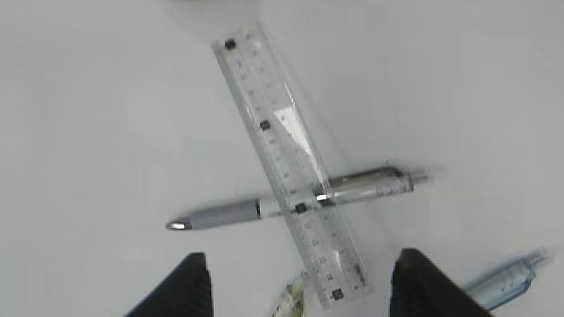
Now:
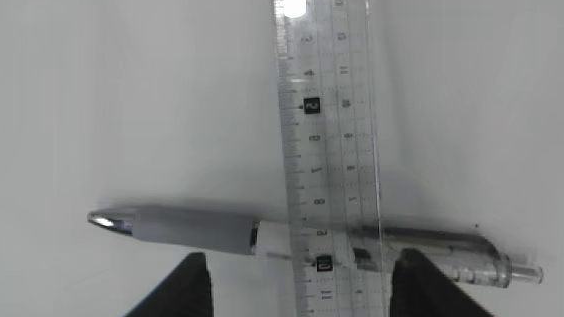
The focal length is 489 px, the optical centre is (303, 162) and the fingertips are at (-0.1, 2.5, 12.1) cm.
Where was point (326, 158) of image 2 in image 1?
[282, 150]
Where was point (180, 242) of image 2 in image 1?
[219, 223]
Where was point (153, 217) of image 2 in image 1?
[201, 215]
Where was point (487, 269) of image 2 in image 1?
[397, 183]
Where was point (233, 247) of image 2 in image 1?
[249, 217]
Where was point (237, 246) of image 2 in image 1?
[251, 216]
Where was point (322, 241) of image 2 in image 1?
[295, 196]
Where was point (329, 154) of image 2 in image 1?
[282, 147]
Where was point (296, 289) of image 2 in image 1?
[289, 227]
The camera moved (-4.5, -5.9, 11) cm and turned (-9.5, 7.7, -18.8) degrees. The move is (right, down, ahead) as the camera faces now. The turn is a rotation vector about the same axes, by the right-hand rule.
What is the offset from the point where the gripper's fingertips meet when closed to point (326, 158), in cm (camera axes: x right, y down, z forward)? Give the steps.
Match in image 1: (282, 150)
Lens distortion: small
With the camera's turn undone = (282, 150) rotated by (9.5, -7.7, 18.8) degrees = (234, 51)
Disparity in y = 51 - 158 = -107 px
Pixels from centre = 51 - 162 = -111 px
Depth = (focal length × move down - pixels from centre × move ahead) / disparity = (489 × (-5.9) - (-111) × 11) / (-107) = (-2885.1 - (-1221)) / (-107) = -1664.1 / (-107) = 15.6 cm
Right of the camera = (x - centre x) × depth / focal length = (326 - 303) × 15.6 / 489 = 0.7 cm
Down from the camera = (y - centre y) × depth / focal length = (158 - 162) × 15.6 / 489 = -0.1 cm
From the fingertips = (right, down, depth) - fingertips = (0.7, -0.1, 15.6) - (-0.1, 2.5, 12.1) = (0.8, -2.6, 3.5) cm
Between the fingers? no
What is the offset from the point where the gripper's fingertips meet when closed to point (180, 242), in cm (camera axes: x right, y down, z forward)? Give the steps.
Match in image 1: (219, 223)
Lens distortion: small
With the camera's turn undone = (219, 223) rotated by (9.5, -7.7, 18.8) degrees = (148, 101)
Disparity in y = 101 - 242 = -141 px
Pixels from centre = 101 - 162 = -61 px
Depth = (focal length × move down - pixels from centre × move ahead) / disparity = (489 × (-5.9) - (-61) × 11) / (-141) = (-2885.1 - (-671)) / (-141) = -2214.1 / (-141) = 15.7 cm
Right of the camera = (x - centre x) × depth / focal length = (180 - 303) × 15.7 / 489 = -3.9 cm
Down from the camera = (y - centre y) × depth / focal length = (242 - 162) × 15.7 / 489 = 2.6 cm
From the fingertips = (right, down, depth) - fingertips = (-3.9, 2.6, 15.7) - (-0.1, 2.5, 12.1) = (-3.8, 0.1, 3.6) cm
Between the fingers? no
